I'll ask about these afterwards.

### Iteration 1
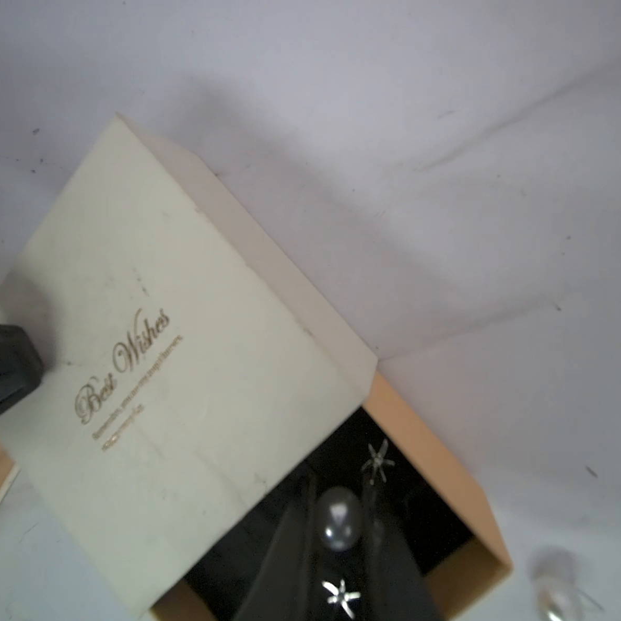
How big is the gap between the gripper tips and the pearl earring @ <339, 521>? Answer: 0.3 inches.

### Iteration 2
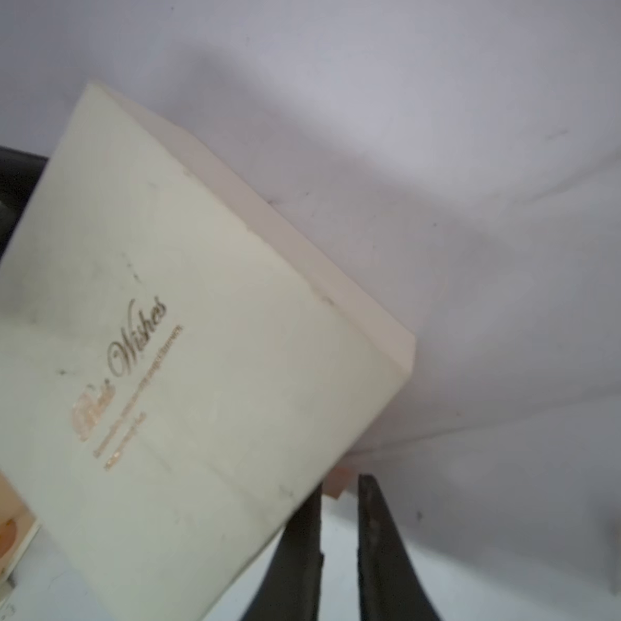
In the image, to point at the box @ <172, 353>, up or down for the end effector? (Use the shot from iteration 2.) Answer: Up.
